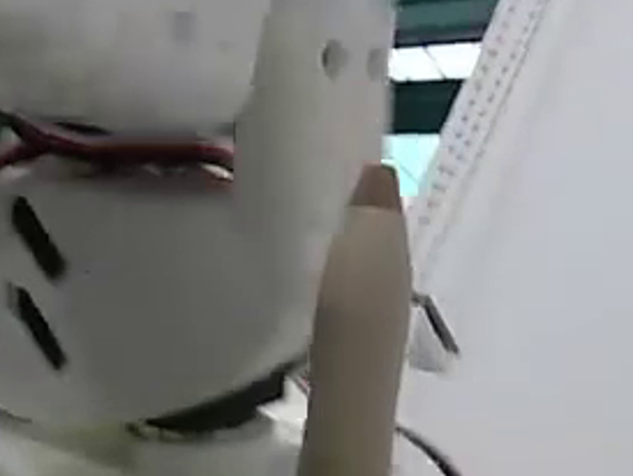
**Question:** The spot at 458,179 and the spot at 197,213: which one is nearer to the camera?
**Answer:** the spot at 197,213

**Question:** In this picture, how far from the camera is the spot at 257,447? Report lengths in centimetres.
**Answer:** 15.4 cm

**Question:** From the camera, how far is the spot at 555,433? Report lengths in centimetres.
**Answer:** 54.5 cm

**Question:** Can you tell if the spot at 192,326 is more than 10 cm away from the camera?
**Answer:** yes

**Question:** Give me the range from the camera to the spot at 185,160. Report lengths in centimetres.
**Answer:** 13.8 cm

